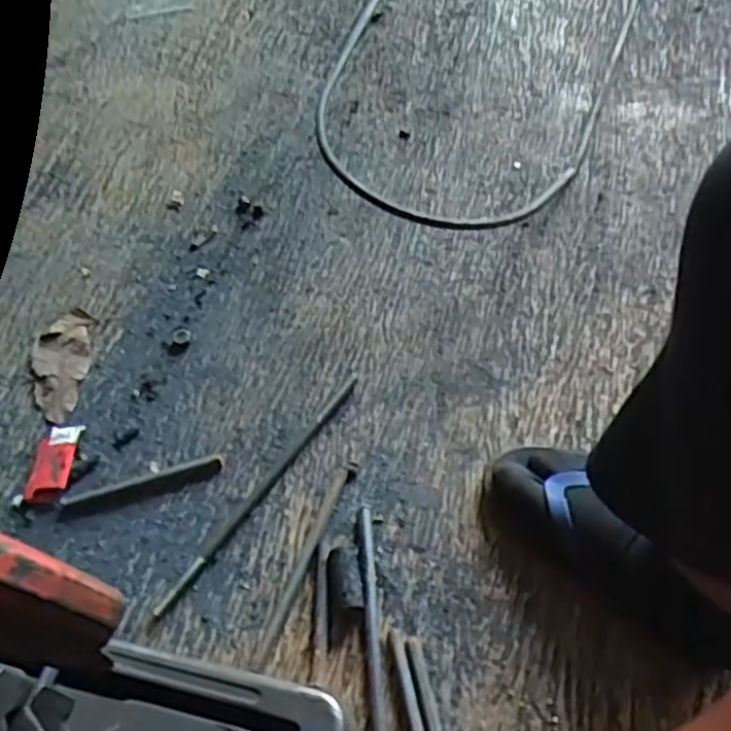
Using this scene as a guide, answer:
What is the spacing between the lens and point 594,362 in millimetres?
778

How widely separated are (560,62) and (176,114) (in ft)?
1.829

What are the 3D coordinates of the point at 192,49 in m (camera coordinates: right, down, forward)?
(-0.270, -0.490, 1.155)

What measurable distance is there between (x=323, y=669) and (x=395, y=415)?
254mm

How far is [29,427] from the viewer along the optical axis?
2.594ft

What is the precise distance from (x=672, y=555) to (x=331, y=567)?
0.294 m

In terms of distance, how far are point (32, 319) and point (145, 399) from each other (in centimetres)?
19.2

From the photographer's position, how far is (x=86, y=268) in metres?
0.914

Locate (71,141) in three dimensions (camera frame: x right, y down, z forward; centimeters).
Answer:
(-41.6, -31.7, 105.1)

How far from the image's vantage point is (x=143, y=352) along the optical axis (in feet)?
2.743

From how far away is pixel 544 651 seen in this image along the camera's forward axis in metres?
0.628

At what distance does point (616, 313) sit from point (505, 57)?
475 millimetres

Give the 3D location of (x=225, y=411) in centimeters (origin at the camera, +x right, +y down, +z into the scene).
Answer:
(-14.7, 4.8, 78.4)

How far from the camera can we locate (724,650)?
587 millimetres

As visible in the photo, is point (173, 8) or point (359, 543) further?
point (173, 8)

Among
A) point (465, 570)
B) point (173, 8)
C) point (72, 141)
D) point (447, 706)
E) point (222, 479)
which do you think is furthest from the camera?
point (173, 8)

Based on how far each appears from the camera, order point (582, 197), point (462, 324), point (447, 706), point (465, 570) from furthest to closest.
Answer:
point (582, 197) → point (462, 324) → point (465, 570) → point (447, 706)

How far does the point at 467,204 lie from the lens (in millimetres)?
918

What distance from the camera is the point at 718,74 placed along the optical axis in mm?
1021

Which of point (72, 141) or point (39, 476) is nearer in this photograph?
point (39, 476)

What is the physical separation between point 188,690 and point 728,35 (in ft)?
3.584

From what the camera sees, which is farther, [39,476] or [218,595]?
[39,476]

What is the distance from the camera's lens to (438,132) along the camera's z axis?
3.293 ft
